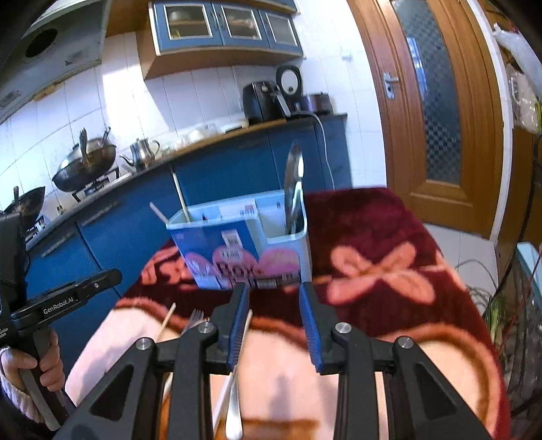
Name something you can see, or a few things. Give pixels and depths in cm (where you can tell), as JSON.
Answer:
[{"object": "metal spoon", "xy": [295, 188], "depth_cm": 27.2}, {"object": "fork", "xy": [193, 319]}, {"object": "kettle", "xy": [144, 152], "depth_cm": 90.1}, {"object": "chopstick", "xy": [166, 322], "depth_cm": 25.0}, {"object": "metal utensil handle", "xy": [234, 402], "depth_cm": 14.1}]

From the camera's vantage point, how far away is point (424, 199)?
115.6 centimetres

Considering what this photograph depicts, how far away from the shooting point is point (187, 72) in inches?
40.33

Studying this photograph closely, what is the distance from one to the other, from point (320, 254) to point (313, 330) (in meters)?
0.261

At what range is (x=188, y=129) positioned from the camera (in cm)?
113.6

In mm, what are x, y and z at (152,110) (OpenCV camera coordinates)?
(-670, -637, 954)

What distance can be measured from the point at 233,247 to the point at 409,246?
266 millimetres

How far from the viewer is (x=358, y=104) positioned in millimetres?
1227

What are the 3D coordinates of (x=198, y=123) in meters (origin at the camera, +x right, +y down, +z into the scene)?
(-0.448, -0.605, 1.171)

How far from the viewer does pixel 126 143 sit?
0.896 meters

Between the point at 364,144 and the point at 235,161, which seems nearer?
the point at 235,161

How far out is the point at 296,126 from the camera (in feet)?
3.425

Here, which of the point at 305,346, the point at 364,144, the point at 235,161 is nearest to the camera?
the point at 305,346

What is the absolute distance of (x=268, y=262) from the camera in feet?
0.857

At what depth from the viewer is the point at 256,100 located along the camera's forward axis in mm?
1108

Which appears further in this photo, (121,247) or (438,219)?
(438,219)

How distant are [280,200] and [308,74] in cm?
154.8

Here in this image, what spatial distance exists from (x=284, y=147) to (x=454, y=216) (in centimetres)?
119.4
